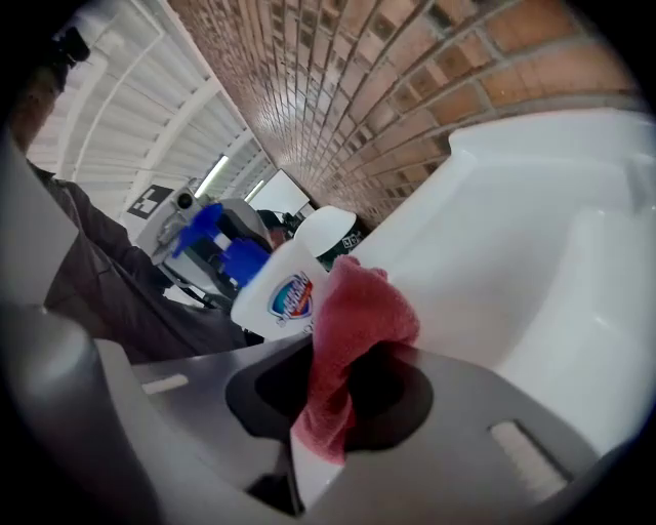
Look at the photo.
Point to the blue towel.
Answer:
I'd need a view that shows the blue towel, and this one doesn't.
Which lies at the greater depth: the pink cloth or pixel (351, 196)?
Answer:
Pixel (351, 196).
